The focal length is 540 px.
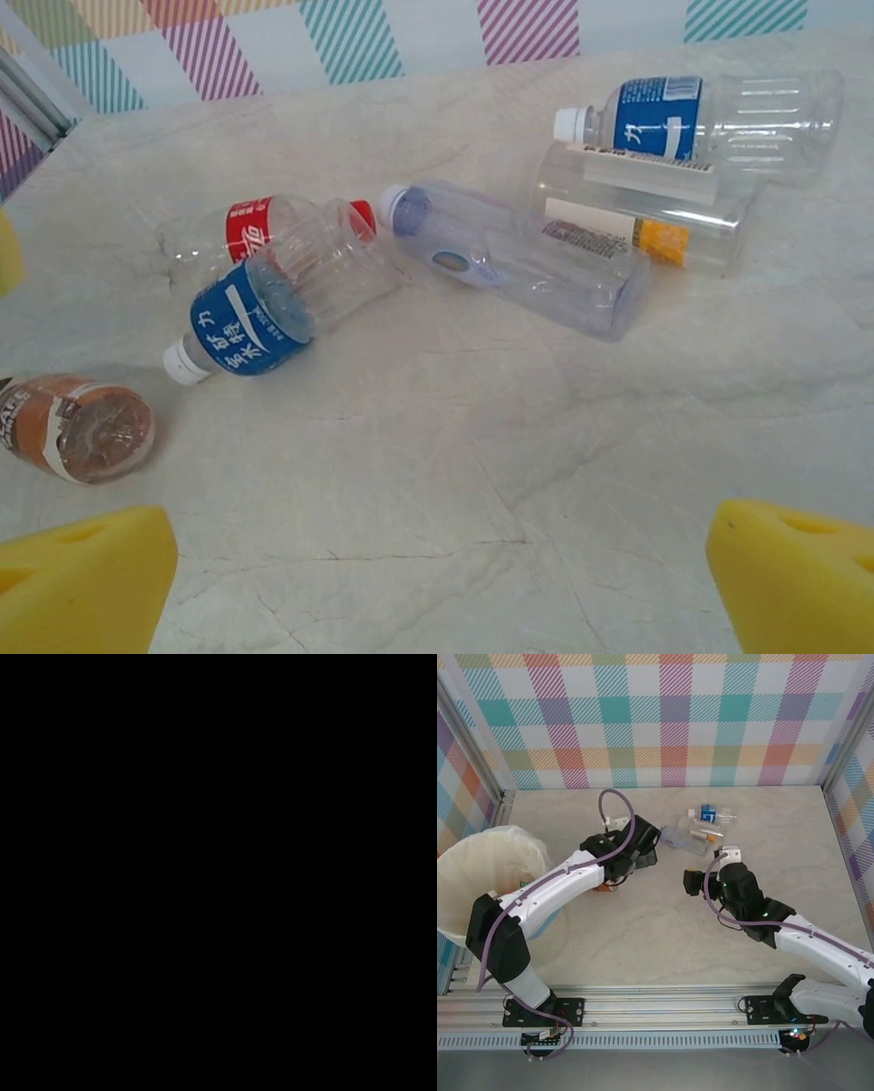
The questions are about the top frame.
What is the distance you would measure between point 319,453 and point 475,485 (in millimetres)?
96

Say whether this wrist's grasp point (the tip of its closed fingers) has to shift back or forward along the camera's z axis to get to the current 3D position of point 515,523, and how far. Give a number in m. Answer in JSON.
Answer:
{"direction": "forward", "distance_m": 0.170}

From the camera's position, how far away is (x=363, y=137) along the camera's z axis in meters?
0.488

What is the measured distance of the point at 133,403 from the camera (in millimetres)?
317

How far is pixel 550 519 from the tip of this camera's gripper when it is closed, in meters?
0.185

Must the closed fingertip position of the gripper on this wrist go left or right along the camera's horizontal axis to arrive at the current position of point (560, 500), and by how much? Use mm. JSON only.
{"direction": "right", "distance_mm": 62}

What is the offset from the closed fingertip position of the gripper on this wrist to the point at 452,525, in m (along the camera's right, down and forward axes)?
(0.010, 0.064, 0.177)

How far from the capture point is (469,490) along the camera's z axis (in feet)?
0.910

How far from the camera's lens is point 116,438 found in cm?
31.1

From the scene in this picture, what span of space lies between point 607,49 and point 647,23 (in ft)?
0.124

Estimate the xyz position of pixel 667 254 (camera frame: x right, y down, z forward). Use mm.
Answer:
(132, -42, 298)

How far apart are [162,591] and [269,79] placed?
0.609 metres

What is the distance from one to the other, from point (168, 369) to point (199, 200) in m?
0.217

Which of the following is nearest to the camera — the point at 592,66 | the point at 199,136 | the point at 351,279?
the point at 351,279

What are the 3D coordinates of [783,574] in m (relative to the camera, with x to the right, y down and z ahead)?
(0.050, 0.035, 0.075)

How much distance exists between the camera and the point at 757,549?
81 millimetres

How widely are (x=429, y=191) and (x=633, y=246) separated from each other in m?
0.129

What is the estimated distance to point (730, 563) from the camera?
0.087 metres

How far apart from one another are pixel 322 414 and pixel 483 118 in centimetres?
28.9

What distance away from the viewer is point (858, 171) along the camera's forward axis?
12.95 inches

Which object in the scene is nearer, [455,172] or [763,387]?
[763,387]

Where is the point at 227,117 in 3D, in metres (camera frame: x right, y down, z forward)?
(-0.222, -0.231, 0.582)

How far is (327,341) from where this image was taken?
0.360 meters

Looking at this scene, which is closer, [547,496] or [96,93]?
[547,496]

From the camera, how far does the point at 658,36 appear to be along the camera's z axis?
464 millimetres

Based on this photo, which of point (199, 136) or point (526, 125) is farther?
point (199, 136)

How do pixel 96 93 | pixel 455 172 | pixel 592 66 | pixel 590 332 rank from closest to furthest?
pixel 590 332, pixel 455 172, pixel 592 66, pixel 96 93
